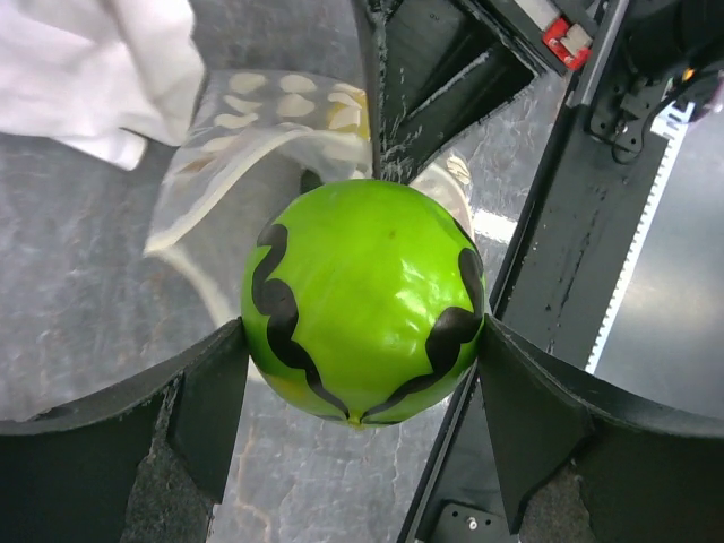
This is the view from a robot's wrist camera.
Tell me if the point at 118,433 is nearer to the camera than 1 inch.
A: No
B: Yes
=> A
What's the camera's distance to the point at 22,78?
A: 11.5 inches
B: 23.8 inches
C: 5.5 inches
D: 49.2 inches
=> A
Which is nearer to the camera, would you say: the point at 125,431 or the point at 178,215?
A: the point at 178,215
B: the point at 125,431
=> B
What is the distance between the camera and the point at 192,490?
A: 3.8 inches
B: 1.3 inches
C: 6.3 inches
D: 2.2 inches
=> A
